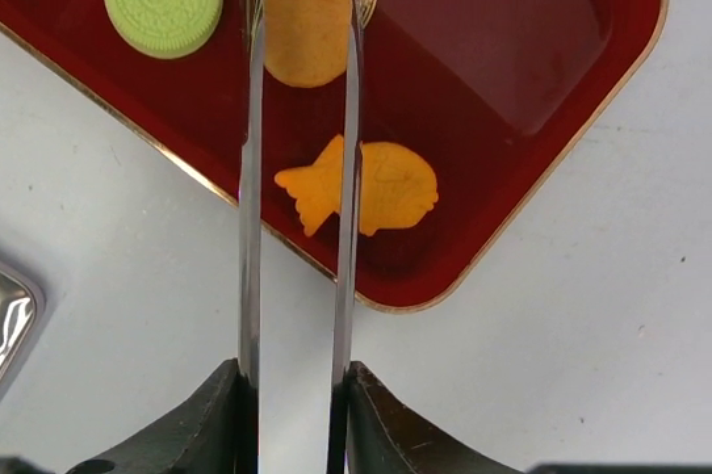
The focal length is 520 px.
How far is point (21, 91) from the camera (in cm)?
20.3
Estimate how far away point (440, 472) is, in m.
0.07
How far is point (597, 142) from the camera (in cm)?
21.9
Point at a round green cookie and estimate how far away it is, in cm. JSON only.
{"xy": [164, 25], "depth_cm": 18.9}
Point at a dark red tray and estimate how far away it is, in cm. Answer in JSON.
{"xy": [489, 84], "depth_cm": 20.9}
